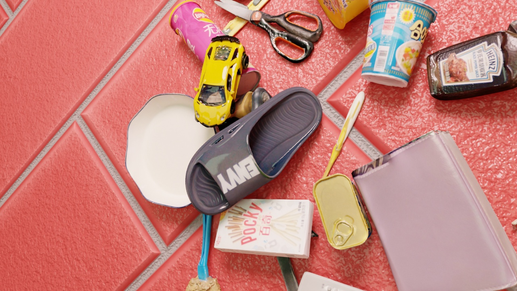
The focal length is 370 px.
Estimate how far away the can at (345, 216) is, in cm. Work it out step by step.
Edges: (330, 175), (354, 246)
True span ≈ 11.2 cm
Span in pixels = √((354 − 330)² + (246 − 175)²) = 75 px
Distance from the camera = focal length × true span ÷ span in pixels = 370 × 11.2 ÷ 75 = 55.3 cm
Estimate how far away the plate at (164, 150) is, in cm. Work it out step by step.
Edges: (169, 93), (169, 207)
True span ≈ 20.5 cm
Span in pixels = 207 − 93 = 114 px
Distance from the camera = focal length × true span ÷ span in pixels = 370 × 20.5 ÷ 114 = 66.5 cm
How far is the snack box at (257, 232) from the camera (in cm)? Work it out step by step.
Edges: (218, 222), (311, 229)
True span ≈ 14.8 cm
Span in pixels = √((311 − 218)² + (229 − 222)²) = 93 px
Distance from the camera = focal length × true span ÷ span in pixels = 370 × 14.8 ÷ 93 = 58.9 cm
